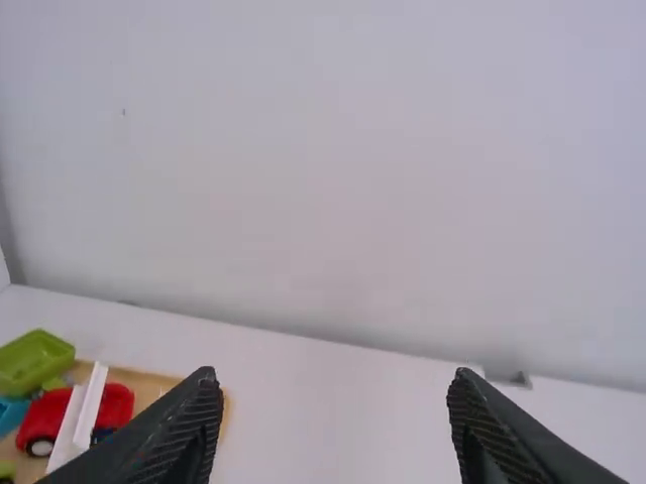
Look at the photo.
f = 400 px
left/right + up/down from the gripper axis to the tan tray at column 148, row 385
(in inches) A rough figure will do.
Left by 9 inches / down by 11 inches.

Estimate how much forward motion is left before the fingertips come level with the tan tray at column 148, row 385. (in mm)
272 millimeters.

